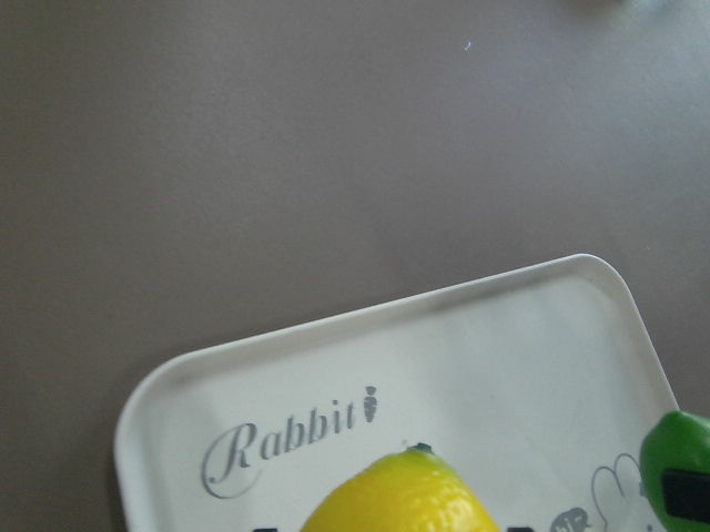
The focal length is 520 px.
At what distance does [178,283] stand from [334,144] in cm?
12.3

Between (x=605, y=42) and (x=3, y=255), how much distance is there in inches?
18.70

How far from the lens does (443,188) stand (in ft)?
1.072

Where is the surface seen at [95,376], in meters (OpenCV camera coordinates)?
(-0.110, 0.046, 0.219)

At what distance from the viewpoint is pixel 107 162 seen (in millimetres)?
249

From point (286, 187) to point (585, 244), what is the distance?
21.6cm

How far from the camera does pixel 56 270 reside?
0.226 metres

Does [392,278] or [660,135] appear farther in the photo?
[660,135]

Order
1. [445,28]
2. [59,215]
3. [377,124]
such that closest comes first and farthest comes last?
[59,215], [377,124], [445,28]

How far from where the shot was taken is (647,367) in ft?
1.137

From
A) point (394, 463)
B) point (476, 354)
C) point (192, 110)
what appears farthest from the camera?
point (476, 354)

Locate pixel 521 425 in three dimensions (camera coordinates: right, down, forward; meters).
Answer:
(0.095, 0.089, 0.294)

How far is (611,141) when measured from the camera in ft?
1.347

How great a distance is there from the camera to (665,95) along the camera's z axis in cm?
46.2

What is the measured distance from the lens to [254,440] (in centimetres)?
23.4

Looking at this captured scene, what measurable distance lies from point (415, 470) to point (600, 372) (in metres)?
0.212

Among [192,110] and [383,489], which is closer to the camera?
[383,489]

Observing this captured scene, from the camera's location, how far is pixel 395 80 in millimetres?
339

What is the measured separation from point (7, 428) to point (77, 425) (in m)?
0.025

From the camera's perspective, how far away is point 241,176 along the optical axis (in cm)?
27.4

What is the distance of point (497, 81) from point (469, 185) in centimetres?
9.8

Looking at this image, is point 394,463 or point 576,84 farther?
point 576,84

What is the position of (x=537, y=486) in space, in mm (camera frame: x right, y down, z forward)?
(101, 121, 286)
